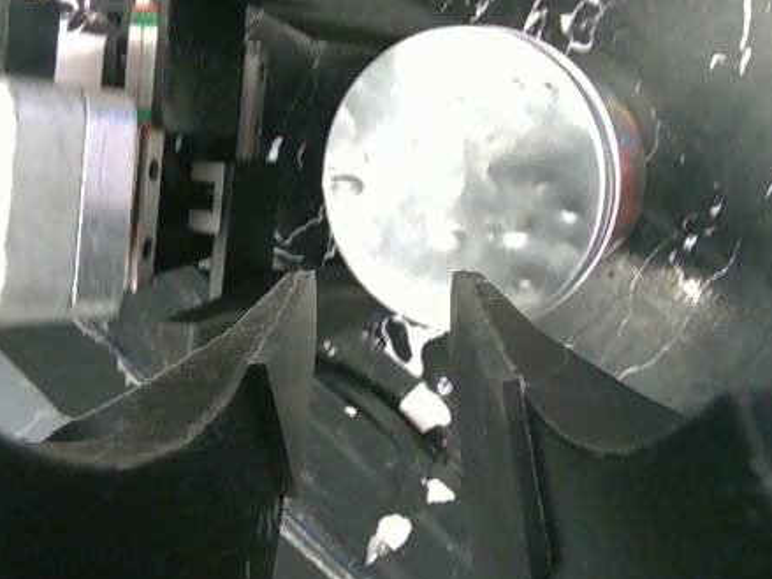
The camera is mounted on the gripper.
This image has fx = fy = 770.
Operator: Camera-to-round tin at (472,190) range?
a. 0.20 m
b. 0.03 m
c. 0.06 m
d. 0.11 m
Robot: a
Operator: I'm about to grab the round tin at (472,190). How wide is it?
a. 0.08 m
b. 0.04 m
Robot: a
